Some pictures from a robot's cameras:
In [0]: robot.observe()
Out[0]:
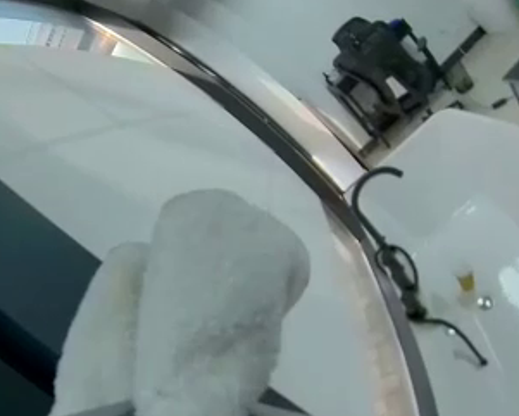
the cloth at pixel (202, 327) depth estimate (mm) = 79
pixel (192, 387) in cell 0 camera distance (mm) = 69
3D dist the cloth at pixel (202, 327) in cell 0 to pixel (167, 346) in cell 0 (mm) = 14
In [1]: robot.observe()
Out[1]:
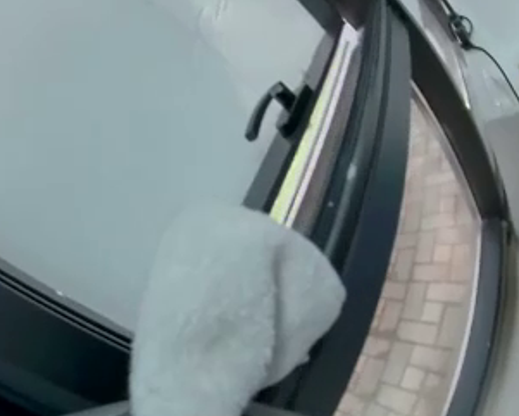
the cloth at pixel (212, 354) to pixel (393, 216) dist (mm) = 231
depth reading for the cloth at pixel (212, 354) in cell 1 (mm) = 76
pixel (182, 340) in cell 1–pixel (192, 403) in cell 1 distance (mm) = 21
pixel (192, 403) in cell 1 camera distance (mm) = 66
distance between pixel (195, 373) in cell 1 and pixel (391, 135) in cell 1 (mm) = 298
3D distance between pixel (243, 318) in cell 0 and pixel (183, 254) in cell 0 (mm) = 32
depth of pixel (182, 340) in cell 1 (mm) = 74
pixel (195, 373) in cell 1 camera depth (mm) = 71
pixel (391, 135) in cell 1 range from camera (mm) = 287
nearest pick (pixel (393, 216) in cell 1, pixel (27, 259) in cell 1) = pixel (27, 259) in cell 1
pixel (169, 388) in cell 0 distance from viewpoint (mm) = 67
